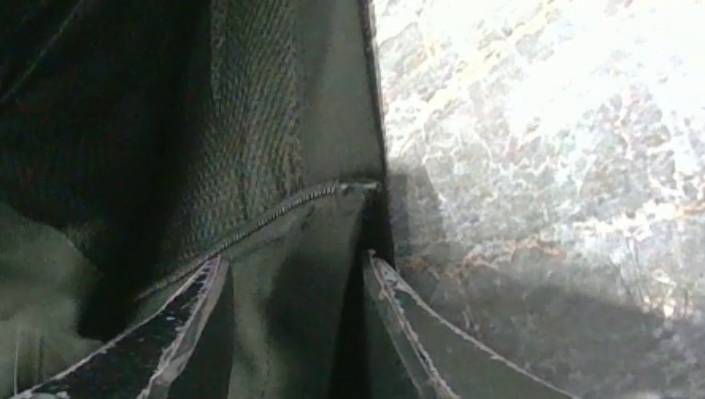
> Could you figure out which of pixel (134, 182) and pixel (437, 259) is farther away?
Pixel (134, 182)
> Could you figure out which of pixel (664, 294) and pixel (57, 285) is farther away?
Pixel (57, 285)
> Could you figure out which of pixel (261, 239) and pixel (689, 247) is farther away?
Pixel (261, 239)
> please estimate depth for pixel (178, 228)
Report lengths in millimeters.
207 millimetres
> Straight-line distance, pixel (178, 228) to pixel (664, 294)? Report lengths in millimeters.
140 millimetres
